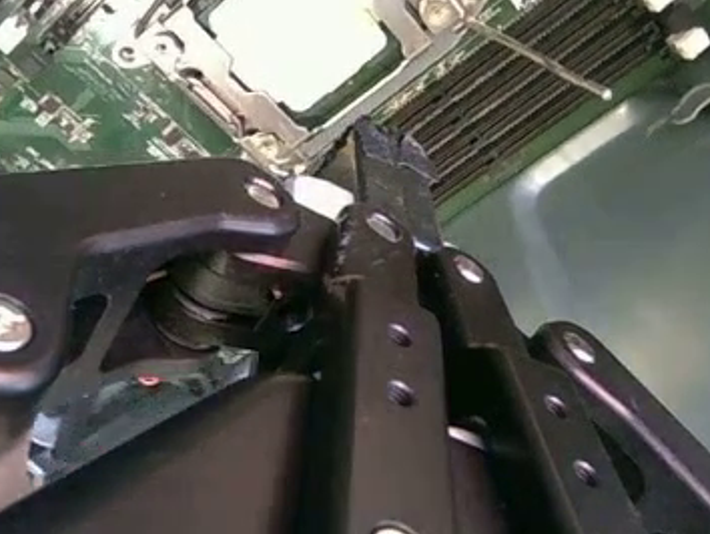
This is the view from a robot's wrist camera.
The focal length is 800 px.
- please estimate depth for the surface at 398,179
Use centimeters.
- About 14.5cm.
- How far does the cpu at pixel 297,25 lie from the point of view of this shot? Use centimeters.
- Depth: 23.3cm.
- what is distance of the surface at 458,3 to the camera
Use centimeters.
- Somewhere near 23.6cm.
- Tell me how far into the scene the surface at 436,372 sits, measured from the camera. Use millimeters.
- Around 91mm.
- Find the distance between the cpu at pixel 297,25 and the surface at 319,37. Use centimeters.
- It's about 0.8cm.
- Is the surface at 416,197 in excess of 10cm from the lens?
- Yes
